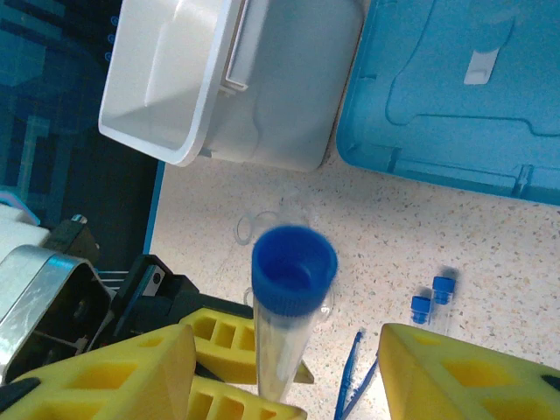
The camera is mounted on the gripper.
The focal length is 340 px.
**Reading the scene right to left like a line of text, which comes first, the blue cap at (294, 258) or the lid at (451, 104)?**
The lid

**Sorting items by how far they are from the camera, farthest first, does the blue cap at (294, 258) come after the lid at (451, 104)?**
Yes

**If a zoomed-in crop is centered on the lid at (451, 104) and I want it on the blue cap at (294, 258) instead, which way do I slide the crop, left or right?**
Left

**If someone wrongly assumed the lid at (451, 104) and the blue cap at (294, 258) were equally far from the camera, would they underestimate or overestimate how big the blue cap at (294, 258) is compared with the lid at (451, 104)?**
Overestimate

